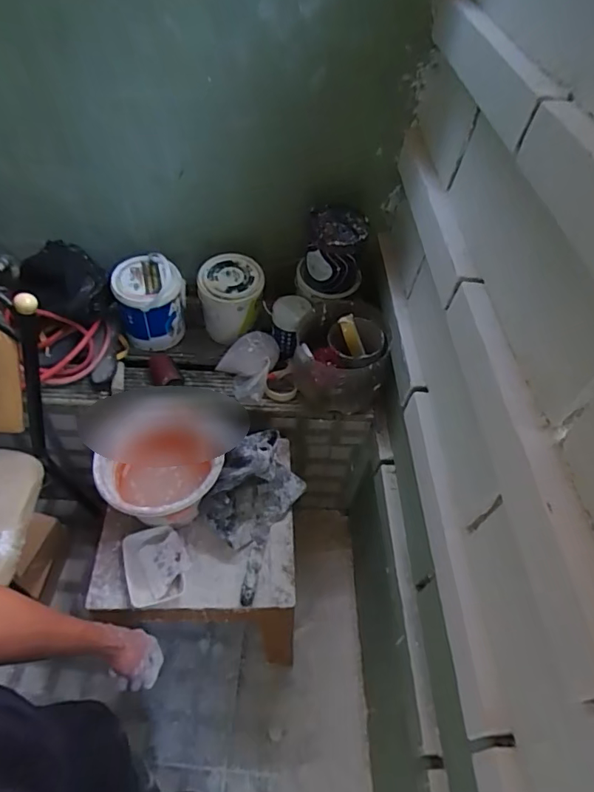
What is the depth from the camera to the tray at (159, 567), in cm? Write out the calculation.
Edges: (155, 527), (155, 607)
Actual size parallel to the image plane: about 17.6 cm
Size in the image = 607 - 527 = 80 px
Focal length: about 490 px
Distance from the camera = focal length * actual size / size in the image = 490 * 17.6 / 80 = 107.8 cm
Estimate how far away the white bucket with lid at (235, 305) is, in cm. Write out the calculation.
Edges: (228, 253), (228, 346)
Actual size parallel to the image plane: about 26.0 cm
Size in the image = 346 - 253 = 93 px
Distance from the camera = focal length * actual size / size in the image = 490 * 26.0 / 93 = 137.0 cm
